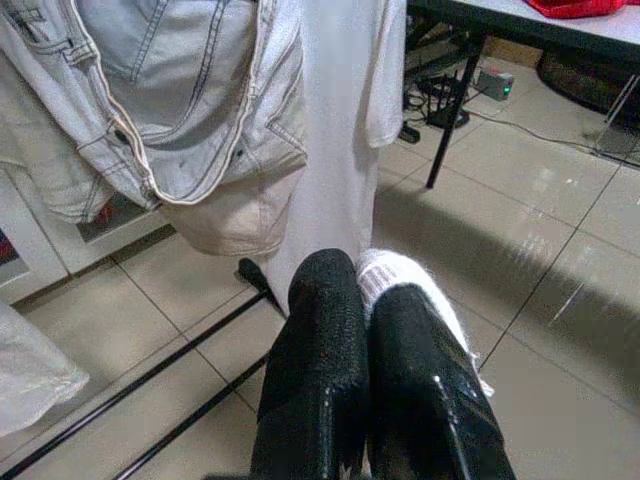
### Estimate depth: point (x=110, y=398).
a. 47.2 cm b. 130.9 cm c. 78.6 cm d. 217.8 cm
c

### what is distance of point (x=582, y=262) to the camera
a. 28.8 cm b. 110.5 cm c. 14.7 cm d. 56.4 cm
b

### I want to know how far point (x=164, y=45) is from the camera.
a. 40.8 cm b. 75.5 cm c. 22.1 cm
a

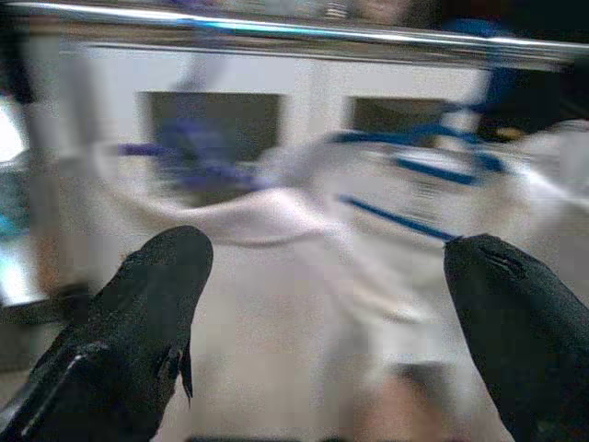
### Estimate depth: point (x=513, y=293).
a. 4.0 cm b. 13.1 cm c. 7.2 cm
c

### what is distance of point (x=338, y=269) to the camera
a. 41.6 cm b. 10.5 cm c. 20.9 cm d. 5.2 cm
c

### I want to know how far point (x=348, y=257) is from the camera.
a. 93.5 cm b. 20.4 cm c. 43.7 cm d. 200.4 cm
b

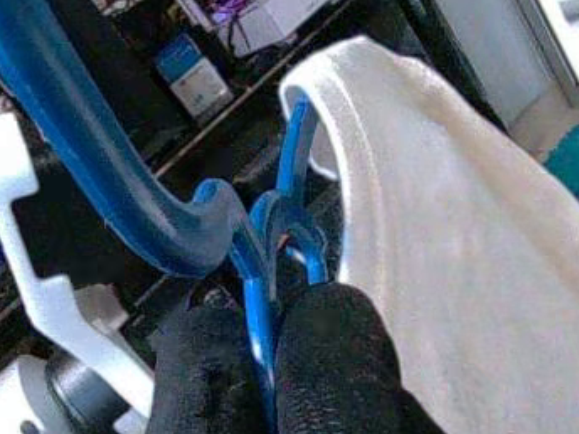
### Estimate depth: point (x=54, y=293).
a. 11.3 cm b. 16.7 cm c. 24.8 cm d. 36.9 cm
b

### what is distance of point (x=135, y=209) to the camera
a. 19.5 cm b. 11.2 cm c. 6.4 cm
c

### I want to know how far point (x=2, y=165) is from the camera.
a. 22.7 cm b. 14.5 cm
b

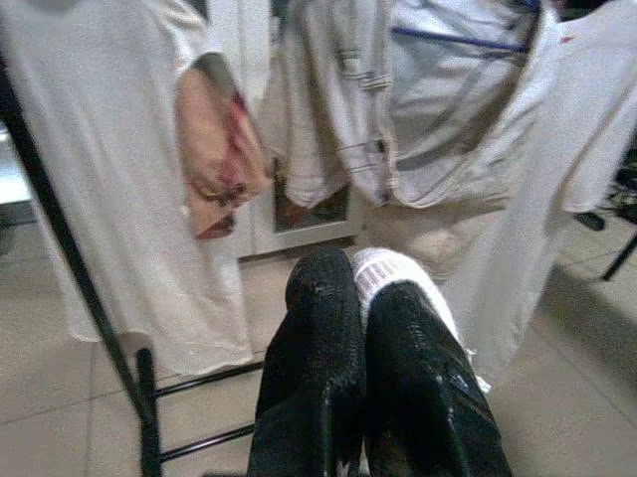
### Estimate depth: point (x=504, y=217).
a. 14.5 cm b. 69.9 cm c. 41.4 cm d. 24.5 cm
b

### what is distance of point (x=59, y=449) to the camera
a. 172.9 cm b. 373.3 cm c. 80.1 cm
c

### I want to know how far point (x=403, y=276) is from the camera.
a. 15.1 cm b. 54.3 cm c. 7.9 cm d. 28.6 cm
c

